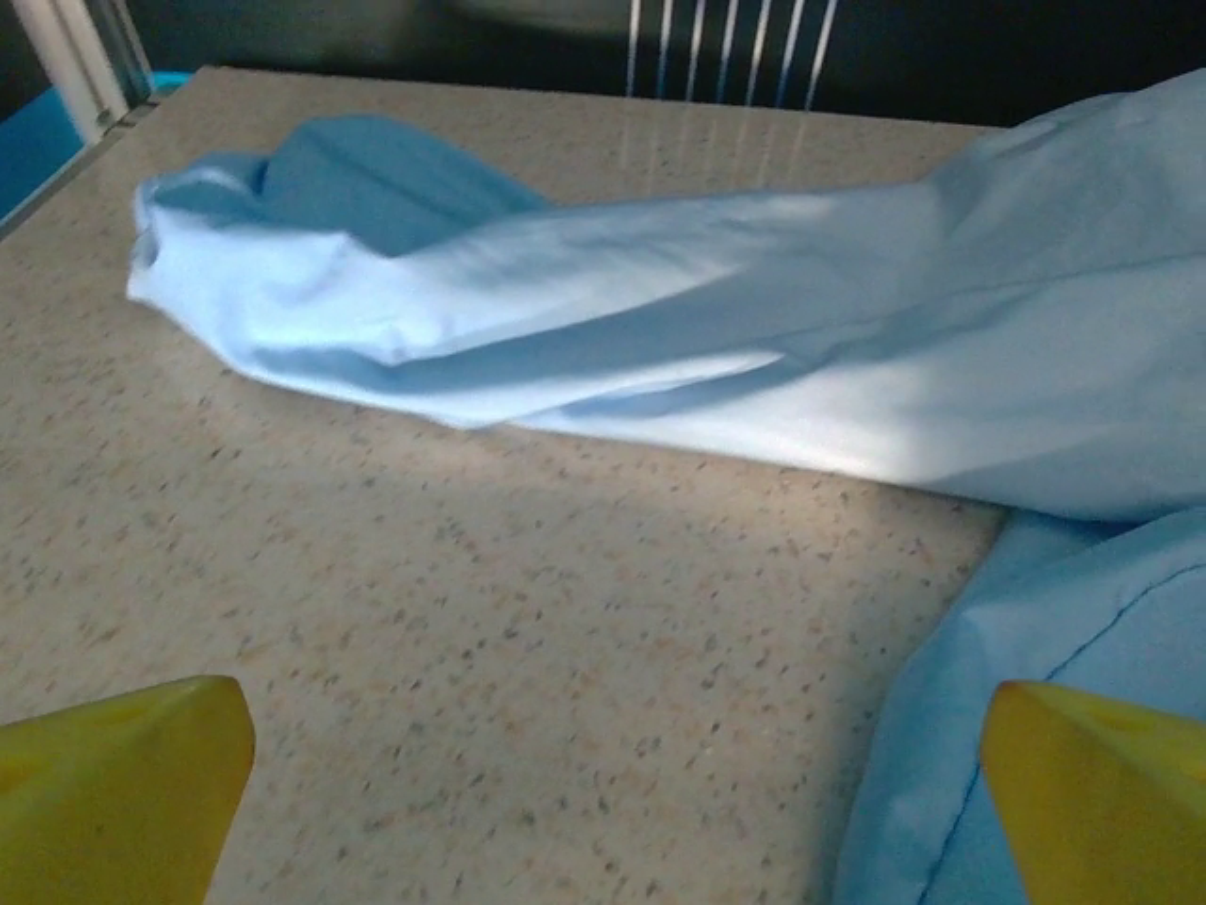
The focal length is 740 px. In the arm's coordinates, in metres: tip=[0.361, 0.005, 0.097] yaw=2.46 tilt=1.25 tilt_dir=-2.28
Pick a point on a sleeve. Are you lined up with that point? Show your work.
Sleeve: at (754, 359)
Where the gripper would land, going straight down: (585, 896)
Offset right in the picture ≈ 0.047 m
Offset up in the picture ≈ 0.139 m
Picture right, in the arm's axes = (cos(yaw), sin(yaw)) = (cos(2.46), sin(2.46)) = (-0.777, 0.630)
Picture up, in the arm's axes = (-sin(yaw), cos(yaw)) = (-0.630, -0.777)
Move = offset right × picture right + offset up × picture up = 0.047 × (-0.777, 0.630) + 0.139 × (-0.630, -0.777) = (-0.124, -0.078) m
Goal = tip + move = (0.361, 0.005) + (-0.124, -0.078) = (0.237, -0.073) m
Length of the move = √((-0.124)² + (-0.078)²) = 0.146 m
Lined up (within 0.02 m)? 0.146 ≥ 0.02, so no
